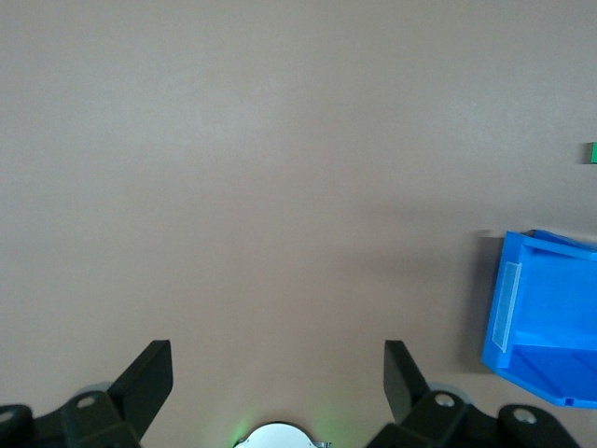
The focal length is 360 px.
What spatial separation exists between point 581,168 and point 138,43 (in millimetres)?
778

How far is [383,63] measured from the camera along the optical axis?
0.59 m

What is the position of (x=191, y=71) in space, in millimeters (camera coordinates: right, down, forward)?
(-184, -263, 605)

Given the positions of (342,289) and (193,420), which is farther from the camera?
(193,420)

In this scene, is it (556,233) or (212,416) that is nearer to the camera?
(556,233)

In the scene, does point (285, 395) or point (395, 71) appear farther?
point (285, 395)

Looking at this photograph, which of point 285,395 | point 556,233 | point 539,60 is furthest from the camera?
point 285,395

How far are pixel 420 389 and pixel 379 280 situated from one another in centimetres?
56.0

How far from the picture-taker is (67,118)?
0.63 meters

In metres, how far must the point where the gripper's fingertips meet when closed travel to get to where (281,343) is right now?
0.56

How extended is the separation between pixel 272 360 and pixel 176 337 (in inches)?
7.59

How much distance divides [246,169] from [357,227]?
22.1cm

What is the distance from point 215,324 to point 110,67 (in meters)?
0.49

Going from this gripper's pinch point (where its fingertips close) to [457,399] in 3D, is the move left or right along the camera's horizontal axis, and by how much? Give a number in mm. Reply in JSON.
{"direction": "right", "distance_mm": 56}

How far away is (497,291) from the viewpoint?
0.63 meters

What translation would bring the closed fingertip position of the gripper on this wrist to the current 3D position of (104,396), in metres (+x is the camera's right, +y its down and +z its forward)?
(-0.049, -0.012, -0.057)

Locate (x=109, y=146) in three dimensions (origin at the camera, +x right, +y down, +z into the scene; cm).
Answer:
(-33.9, -14.5, 63.5)

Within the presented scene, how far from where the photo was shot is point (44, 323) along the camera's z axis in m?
0.71

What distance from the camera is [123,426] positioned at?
8.8 cm

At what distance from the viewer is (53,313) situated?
0.70 m

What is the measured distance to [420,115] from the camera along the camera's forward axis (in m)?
0.60

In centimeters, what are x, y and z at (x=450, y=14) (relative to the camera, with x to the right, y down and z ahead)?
(23.7, -34.0, 57.1)

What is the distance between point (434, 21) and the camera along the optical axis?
574 millimetres

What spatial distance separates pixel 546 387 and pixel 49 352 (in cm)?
90.5

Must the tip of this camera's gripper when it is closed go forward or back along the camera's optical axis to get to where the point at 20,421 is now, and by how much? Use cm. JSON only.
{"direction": "back", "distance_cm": 6.8}

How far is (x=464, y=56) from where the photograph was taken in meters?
0.58

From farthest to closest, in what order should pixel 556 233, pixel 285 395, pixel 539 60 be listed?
pixel 285 395, pixel 556 233, pixel 539 60
